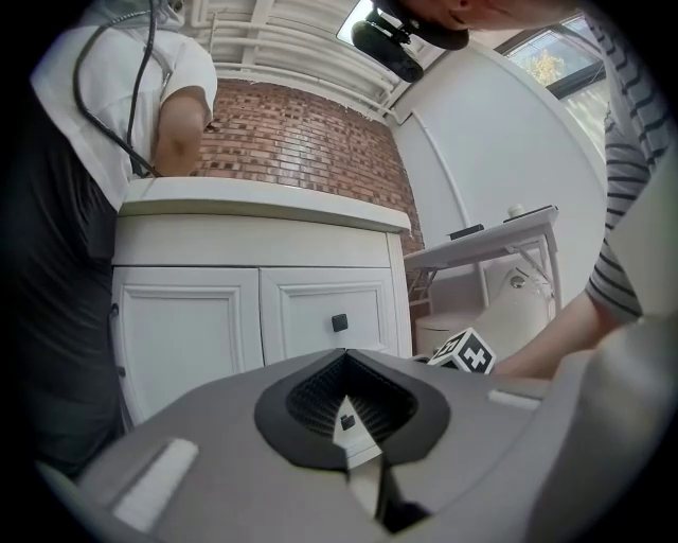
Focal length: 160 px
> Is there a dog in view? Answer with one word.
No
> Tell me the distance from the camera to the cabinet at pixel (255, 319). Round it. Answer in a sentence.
From where the picture was taken, the cabinet at pixel (255, 319) is about 25 centimeters away.
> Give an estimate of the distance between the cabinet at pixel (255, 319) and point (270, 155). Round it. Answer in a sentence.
A string stretched from the cabinet at pixel (255, 319) to point (270, 155) would measure 104 centimeters.
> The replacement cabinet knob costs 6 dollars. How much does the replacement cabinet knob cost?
6 dollars
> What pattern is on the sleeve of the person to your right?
Dark and light stripes
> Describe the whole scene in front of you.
A white cabinet with panelled doors and a dark knob stands ahead, with a brick wall behind it. One person in a white top and dark bottoms stands on the left, and another in a striped top leans in on the right. A small table stands near a white wall, with a window above on the right.
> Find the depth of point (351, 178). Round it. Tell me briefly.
The image puts point (351, 178) at a depth of 108 centimeters.
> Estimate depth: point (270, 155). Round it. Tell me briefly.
The distance from the camera to point (270, 155) is 84 centimeters.
